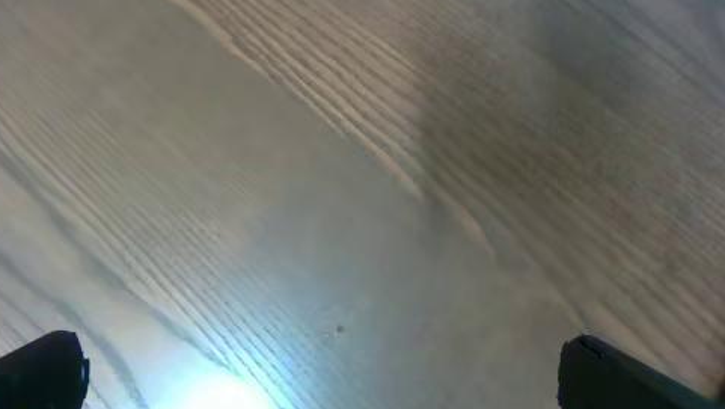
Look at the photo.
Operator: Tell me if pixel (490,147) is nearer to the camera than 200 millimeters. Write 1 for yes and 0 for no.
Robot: 0
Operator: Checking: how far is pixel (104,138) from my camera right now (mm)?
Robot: About 375 millimeters.
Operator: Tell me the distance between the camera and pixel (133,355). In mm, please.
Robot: About 350 millimeters.
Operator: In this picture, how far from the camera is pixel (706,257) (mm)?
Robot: About 361 millimeters.
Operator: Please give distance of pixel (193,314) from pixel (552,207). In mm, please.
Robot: About 273 millimeters.
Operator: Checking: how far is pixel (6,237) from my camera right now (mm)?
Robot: About 363 millimeters.
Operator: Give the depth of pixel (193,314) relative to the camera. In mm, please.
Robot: About 354 millimeters.
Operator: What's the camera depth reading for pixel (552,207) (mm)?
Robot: About 367 millimeters.
